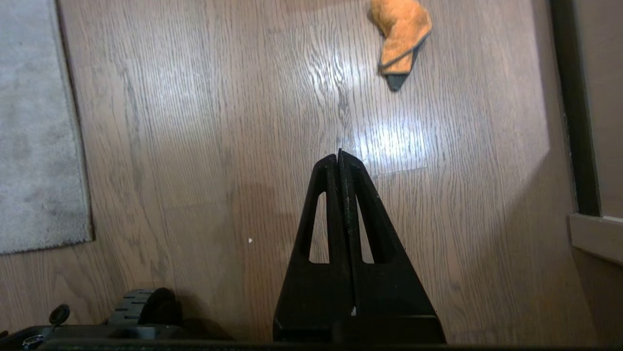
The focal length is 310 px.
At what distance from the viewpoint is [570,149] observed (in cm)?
55.8

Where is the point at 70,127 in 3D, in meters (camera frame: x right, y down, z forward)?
(-0.455, -0.090, 0.593)

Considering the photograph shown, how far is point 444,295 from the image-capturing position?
22.75 inches

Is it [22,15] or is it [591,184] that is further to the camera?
[22,15]

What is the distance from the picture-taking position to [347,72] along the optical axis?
22.61 inches

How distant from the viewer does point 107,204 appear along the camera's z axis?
0.60 metres

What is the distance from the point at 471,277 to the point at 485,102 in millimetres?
326

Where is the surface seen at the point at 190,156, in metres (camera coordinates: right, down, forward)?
(-0.225, -0.036, 0.592)

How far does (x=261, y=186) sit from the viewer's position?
586 mm

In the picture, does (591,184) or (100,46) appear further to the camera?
(100,46)

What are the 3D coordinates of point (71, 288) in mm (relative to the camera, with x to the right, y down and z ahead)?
(-468, 225, 612)

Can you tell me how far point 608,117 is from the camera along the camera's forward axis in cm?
47.8

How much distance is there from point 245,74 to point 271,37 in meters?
0.09

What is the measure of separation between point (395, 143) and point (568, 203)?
13.45 inches

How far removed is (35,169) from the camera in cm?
59.7

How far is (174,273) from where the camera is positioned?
0.60 metres

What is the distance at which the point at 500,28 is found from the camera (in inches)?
22.29

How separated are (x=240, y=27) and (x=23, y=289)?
2.195ft

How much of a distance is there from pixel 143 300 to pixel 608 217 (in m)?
0.77

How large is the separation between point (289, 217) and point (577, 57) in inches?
22.20
